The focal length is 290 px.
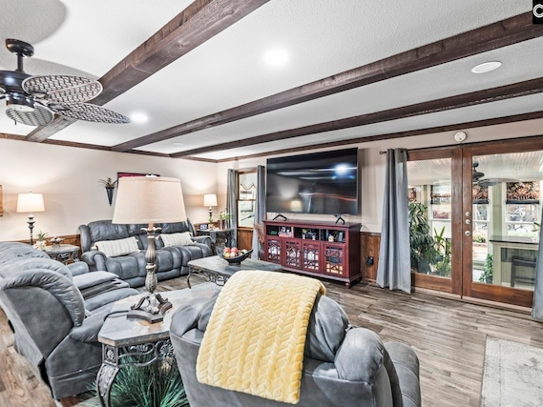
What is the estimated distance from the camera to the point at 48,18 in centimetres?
160

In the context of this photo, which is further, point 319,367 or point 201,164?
point 201,164

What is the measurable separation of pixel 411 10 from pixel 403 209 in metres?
3.05

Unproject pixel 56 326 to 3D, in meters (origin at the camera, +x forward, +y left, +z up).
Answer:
(1.90, 1.40, -0.80)

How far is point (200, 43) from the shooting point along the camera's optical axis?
1.65 m

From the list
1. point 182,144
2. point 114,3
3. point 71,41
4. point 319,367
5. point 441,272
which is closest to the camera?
point 319,367

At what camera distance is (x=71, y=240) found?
15.8 ft

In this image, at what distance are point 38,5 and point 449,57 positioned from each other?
7.90ft

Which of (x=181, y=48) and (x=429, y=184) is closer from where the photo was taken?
(x=181, y=48)

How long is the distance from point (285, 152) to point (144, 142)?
8.40 feet

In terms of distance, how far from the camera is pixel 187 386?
3.53 ft

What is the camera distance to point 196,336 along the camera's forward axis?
39.1 inches

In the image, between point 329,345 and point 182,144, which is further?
point 182,144

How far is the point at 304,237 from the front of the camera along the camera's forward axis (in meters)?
5.06

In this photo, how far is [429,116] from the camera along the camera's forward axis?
3.46 m

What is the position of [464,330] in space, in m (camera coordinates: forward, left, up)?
(3.00, -2.00, -1.32)

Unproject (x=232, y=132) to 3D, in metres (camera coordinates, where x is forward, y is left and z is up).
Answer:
(4.38, 0.59, 1.07)

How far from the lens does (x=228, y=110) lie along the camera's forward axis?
10.7ft

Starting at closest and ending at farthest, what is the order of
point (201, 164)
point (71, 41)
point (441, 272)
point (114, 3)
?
1. point (114, 3)
2. point (71, 41)
3. point (441, 272)
4. point (201, 164)

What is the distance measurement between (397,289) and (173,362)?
341 cm

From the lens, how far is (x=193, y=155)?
6.43m

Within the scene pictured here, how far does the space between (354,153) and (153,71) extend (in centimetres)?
334

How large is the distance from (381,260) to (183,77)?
3.61 meters
